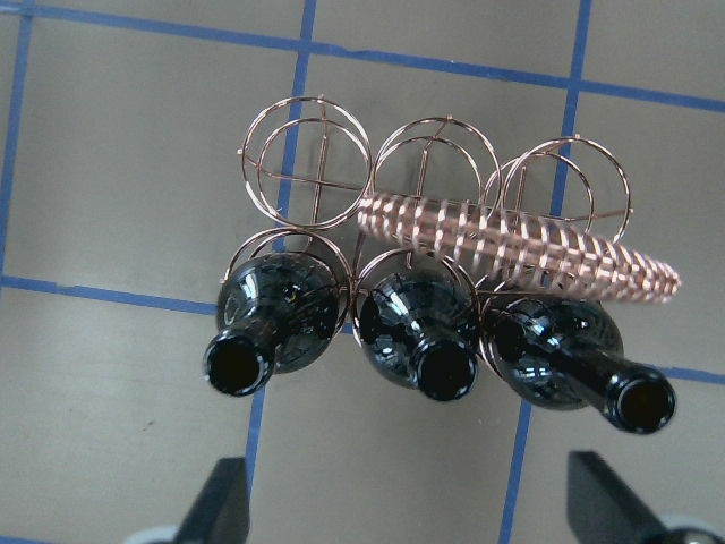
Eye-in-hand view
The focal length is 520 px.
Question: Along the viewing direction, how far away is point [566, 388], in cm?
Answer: Around 27.3 centimetres

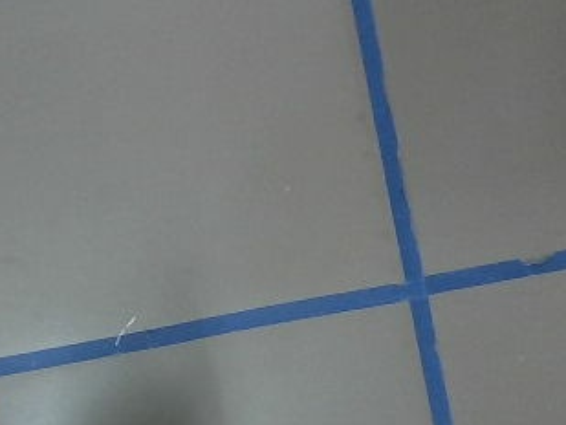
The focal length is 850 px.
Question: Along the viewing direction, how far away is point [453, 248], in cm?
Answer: Around 44.7 centimetres

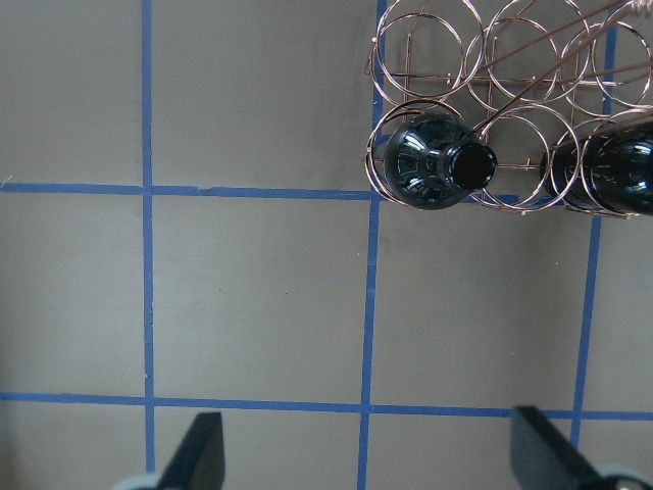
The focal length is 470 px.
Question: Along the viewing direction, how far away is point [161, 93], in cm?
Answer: Around 49.5 centimetres

